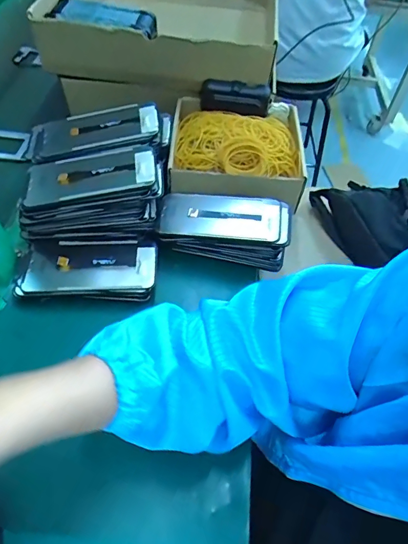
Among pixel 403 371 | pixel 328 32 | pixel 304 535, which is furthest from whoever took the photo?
pixel 328 32

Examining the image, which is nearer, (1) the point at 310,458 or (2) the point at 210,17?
(1) the point at 310,458

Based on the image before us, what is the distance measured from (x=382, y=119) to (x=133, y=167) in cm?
211.4

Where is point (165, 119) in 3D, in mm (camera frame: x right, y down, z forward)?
(-54, -213, 541)

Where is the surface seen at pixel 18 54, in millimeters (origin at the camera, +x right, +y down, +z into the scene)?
(-419, -490, 874)

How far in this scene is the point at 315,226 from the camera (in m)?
0.654

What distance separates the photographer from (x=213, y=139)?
540 millimetres

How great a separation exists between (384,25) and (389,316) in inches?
87.56

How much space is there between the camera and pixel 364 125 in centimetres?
213.3

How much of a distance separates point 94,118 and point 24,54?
0.518m

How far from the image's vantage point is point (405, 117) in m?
2.254

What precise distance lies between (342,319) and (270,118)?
0.422 meters

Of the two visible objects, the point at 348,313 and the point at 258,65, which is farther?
the point at 258,65

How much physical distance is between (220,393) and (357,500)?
0.125 m

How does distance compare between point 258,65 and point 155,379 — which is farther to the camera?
point 258,65

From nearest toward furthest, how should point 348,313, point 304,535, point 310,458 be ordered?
point 348,313
point 310,458
point 304,535

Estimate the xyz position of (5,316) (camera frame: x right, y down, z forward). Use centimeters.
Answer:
(-23.8, 5.3, 46.8)

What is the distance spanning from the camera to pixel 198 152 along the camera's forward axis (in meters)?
0.543

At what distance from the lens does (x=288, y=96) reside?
1.510 meters

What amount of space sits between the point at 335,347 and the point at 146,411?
0.144 meters

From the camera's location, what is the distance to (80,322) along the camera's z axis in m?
0.493

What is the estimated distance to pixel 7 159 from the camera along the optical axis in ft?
2.092

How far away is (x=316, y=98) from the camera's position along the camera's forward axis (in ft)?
5.184
